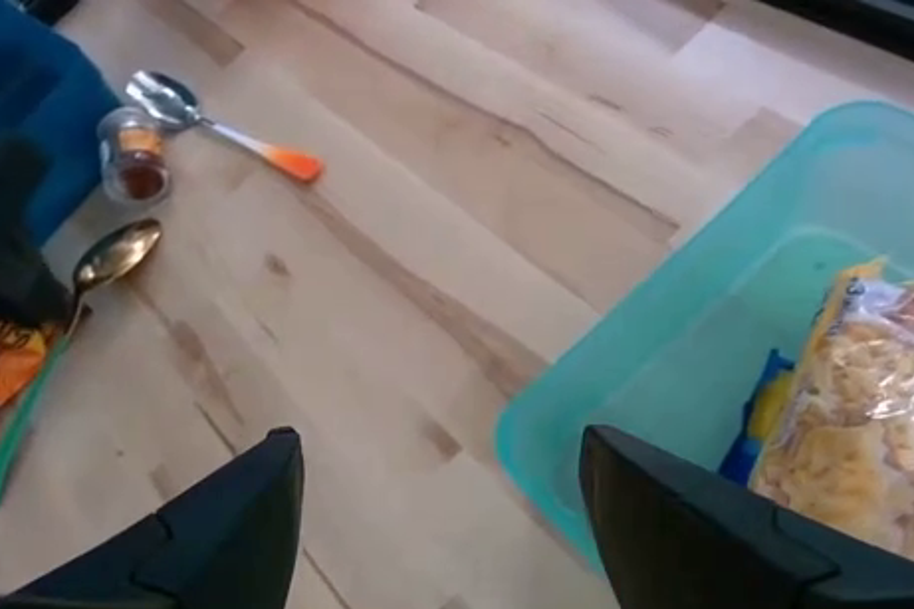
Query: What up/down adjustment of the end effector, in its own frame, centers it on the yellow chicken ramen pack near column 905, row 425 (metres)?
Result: down 0.03
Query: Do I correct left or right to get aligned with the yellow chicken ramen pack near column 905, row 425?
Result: right
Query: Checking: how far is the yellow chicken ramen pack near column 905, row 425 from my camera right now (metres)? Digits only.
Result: 0.18
